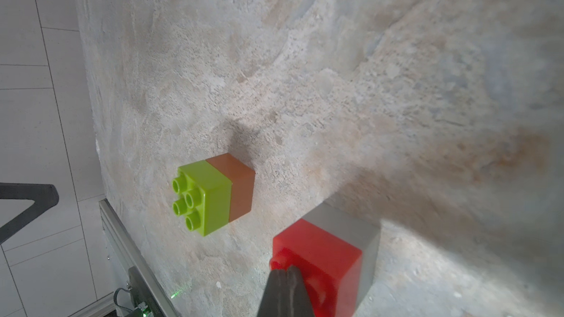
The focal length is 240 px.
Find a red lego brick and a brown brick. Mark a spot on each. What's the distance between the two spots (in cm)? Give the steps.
Red lego brick: at (326, 259), depth ≈ 9.0 cm
Brown brick: at (242, 176), depth ≈ 15.6 cm
Gap across the image ≈ 4.7 cm
Depth gap = 15.6 − 9.0 = 6.6 cm
Total distance = √(gap across the image² + depth gap²) = √(4.7² + 6.6²) = 8.1 cm
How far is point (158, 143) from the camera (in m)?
0.266
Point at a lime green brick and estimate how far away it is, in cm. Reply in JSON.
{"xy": [202, 186], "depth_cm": 14.0}
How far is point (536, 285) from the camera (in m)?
0.077
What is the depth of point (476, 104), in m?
0.078
